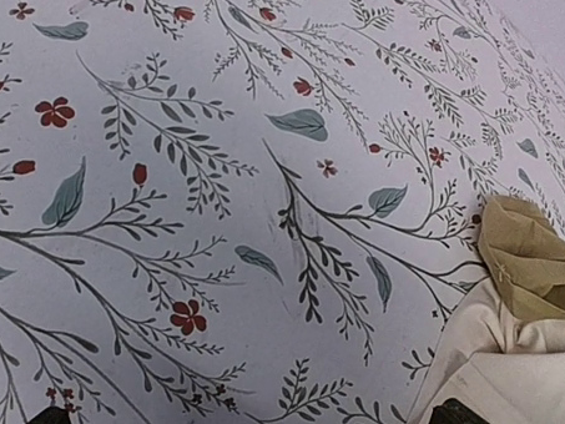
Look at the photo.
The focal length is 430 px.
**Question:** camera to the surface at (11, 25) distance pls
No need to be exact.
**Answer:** 165 mm.

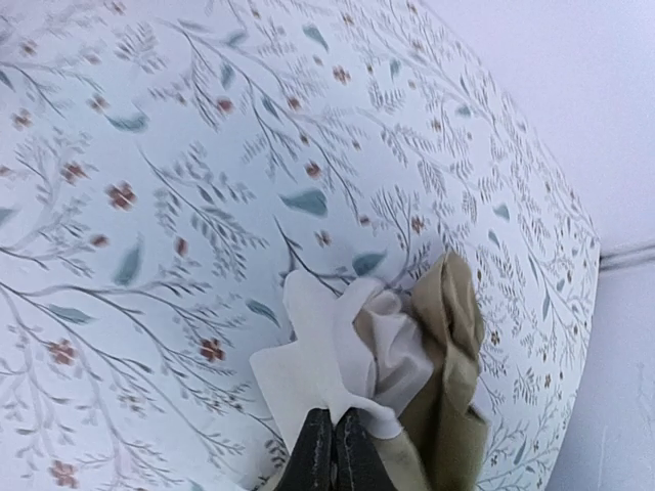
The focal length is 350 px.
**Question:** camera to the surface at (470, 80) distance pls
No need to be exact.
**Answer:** 374 mm.

